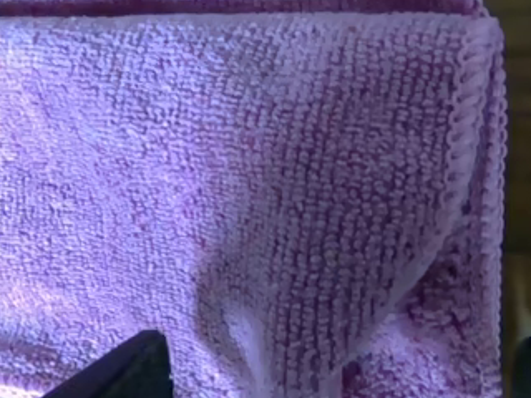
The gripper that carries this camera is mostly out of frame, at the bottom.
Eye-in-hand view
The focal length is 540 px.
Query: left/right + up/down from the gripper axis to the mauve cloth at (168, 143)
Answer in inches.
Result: The gripper should go 1.2 in to the left and 1.4 in up.
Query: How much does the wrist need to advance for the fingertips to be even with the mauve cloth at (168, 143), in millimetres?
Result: I'd say 22 mm.
